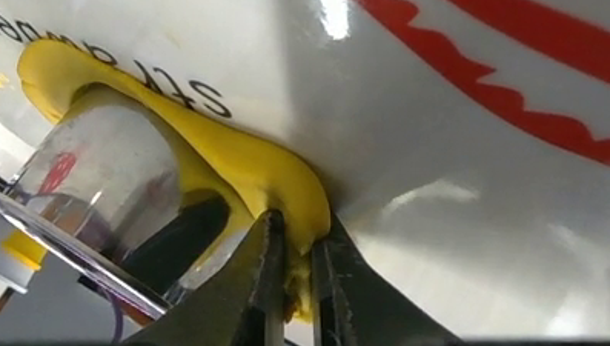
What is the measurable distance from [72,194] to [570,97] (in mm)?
107

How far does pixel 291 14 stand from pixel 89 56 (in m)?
0.073

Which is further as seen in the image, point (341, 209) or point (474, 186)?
point (341, 209)

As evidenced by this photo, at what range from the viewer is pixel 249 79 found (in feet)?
0.365

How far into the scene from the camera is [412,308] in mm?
90

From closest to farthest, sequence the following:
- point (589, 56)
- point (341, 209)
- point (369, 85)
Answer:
point (589, 56) → point (369, 85) → point (341, 209)

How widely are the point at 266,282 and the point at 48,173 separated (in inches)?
2.64

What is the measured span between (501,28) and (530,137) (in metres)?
0.019

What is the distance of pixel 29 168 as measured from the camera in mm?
153

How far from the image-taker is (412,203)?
0.120m

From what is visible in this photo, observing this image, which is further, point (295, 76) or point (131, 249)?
point (131, 249)

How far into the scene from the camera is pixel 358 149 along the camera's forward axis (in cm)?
11.3

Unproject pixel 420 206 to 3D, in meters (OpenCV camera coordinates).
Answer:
(0.021, 0.006, 0.120)

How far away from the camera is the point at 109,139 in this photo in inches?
5.74

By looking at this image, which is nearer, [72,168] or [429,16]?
[429,16]

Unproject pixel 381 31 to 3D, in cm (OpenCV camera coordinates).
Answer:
(0.9, -1.7, 8.0)

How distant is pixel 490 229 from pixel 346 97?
35 mm

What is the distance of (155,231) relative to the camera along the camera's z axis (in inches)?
5.68

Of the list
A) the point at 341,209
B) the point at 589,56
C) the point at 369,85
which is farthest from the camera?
the point at 341,209

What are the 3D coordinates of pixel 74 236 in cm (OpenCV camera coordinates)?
(-4.9, 1.3, 14.1)

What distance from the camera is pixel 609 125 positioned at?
73 mm

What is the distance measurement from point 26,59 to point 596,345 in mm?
157

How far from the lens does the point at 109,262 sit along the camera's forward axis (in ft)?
0.457
